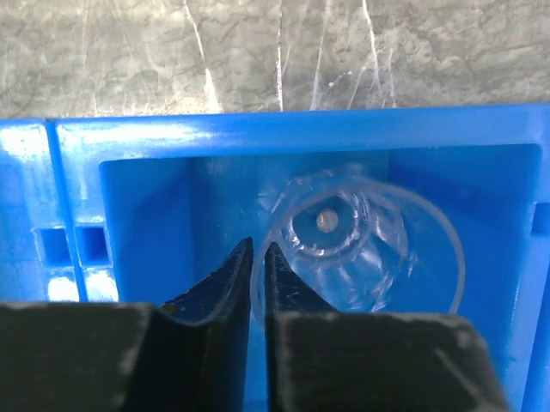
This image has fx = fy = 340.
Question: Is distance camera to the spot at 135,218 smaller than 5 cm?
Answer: No

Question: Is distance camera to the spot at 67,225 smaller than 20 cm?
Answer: Yes

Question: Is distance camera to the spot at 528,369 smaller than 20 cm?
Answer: Yes

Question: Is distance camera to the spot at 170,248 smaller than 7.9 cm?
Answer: No

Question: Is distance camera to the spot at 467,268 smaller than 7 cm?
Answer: No

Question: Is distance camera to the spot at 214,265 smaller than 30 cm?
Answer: Yes

